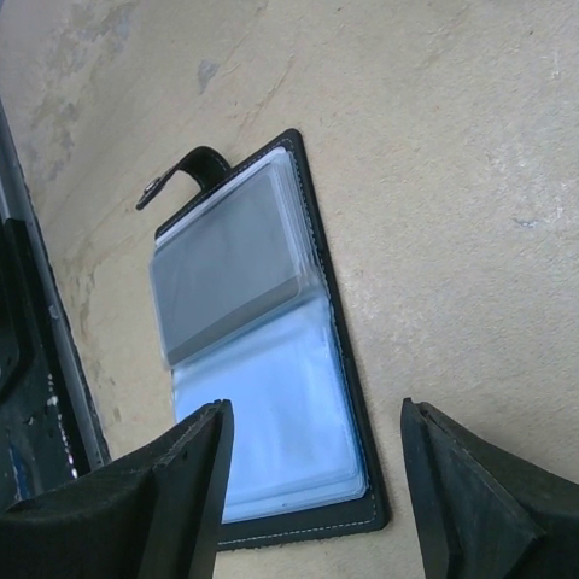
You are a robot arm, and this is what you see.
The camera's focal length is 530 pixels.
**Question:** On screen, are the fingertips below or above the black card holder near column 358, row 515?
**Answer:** above

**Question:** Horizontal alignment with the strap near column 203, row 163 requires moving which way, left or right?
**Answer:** left

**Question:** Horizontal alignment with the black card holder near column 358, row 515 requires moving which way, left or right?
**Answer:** right

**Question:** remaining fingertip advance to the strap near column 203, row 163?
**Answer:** approx. 130 mm

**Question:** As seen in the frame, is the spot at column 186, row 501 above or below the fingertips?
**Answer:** below

